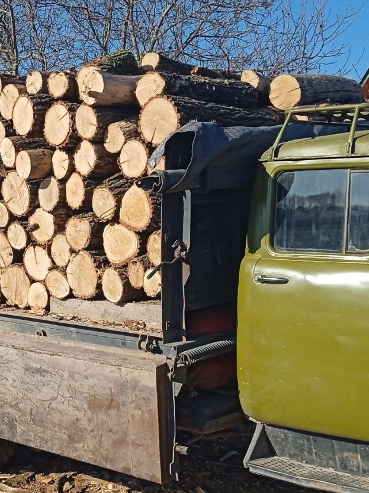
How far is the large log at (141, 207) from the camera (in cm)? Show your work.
Endpoints: (134, 184), (134, 231)
Real span ≈ 25.9 cm
Span in the image = 231 - 184 = 47 px
Focal length ≈ 740 px
Depth = focal length * real span / span in the image = 740 * 25.9 / 47 = 407.8 cm
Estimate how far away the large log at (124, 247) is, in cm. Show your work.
Endpoints: (121, 224), (121, 265)
Real span ≈ 23.4 cm
Span in the image = 265 - 224 = 41 px
Depth = focal length * real span / span in the image = 740 * 23.4 / 41 = 422.3 cm
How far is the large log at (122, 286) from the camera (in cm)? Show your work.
Endpoints: (102, 293), (144, 293)
Real span ≈ 23.4 cm
Span in the image = 144 - 102 = 42 px
Depth = focal length * real span / span in the image = 740 * 23.4 / 42 = 412.3 cm
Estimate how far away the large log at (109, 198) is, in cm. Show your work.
Endpoints: (121, 175), (100, 220)
Real span ≈ 29.2 cm
Span in the image = sqrt((121 - 100)^2 + (220 - 175)^2) = 50 px
Depth = focal length * real span / span in the image = 740 * 29.2 / 50 = 432.2 cm
